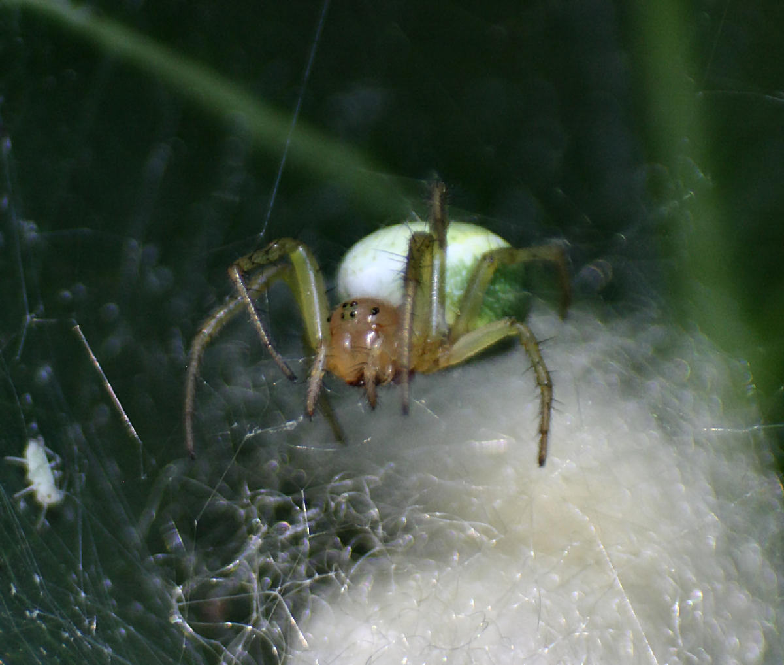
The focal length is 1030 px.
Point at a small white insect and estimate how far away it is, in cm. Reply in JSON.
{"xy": [40, 475], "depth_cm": 2.6}
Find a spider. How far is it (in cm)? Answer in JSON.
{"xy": [391, 307], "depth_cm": 3.4}
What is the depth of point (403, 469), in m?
0.027
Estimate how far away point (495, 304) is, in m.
0.035
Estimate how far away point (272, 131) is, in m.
0.028
